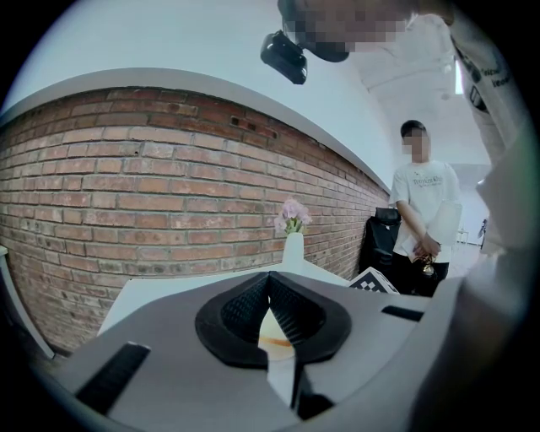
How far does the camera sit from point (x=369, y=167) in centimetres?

88.1 cm

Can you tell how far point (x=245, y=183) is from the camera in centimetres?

49.2 cm

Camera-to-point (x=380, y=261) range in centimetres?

102.8 cm

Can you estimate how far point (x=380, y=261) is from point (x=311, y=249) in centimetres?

97.5 cm

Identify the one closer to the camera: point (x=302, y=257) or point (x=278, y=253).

point (x=302, y=257)

